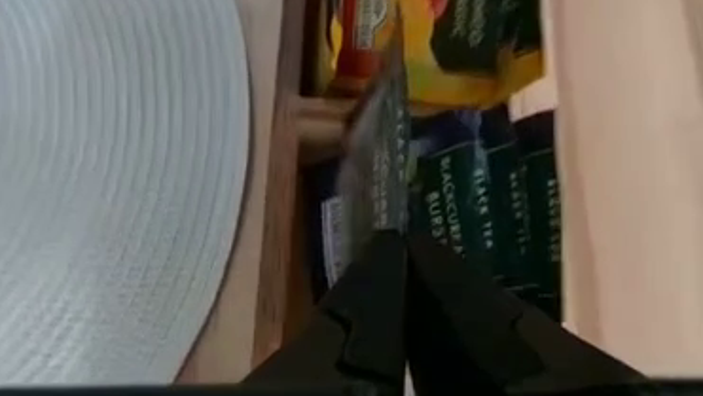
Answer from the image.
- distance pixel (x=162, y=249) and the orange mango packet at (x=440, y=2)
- 13.4 centimetres or so.
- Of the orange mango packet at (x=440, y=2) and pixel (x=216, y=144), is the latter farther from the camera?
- yes
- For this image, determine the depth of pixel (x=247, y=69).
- Maybe 24.8 centimetres.
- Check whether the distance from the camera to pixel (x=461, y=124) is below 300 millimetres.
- yes
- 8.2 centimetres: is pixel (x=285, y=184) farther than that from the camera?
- yes
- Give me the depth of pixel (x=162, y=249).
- I'd estimate 22.8 centimetres.
